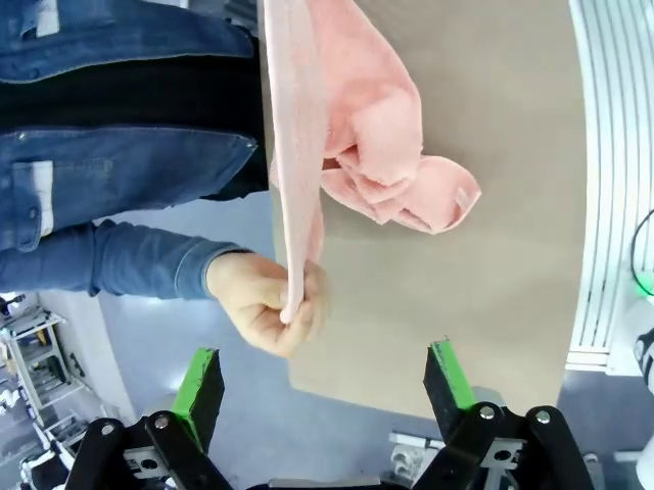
the spot at (361, 22) vs the spot at (489, 277) closest ... the spot at (361, 22)
closest between the towel @ (346, 123) and the spot at (249, 374) ... the towel @ (346, 123)
the spot at (532, 127) range from camera ... 501 mm
